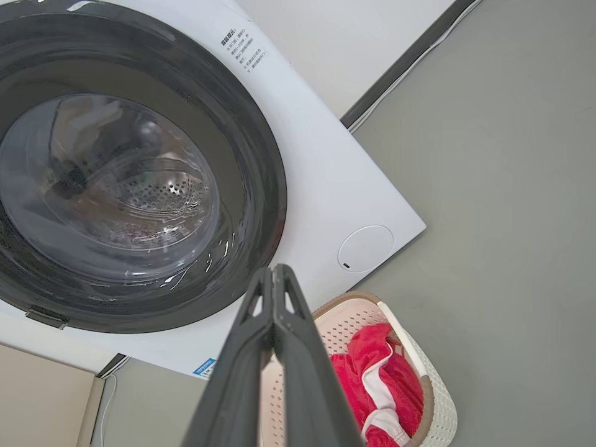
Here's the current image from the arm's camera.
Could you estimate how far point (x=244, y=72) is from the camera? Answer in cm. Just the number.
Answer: 38.5
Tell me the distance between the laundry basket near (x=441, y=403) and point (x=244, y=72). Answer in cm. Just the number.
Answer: 44.6
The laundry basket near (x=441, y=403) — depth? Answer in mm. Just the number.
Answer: 333
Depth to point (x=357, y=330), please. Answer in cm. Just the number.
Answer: 52.4
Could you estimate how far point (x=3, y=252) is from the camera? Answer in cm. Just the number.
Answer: 40.2
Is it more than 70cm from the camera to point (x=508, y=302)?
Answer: no
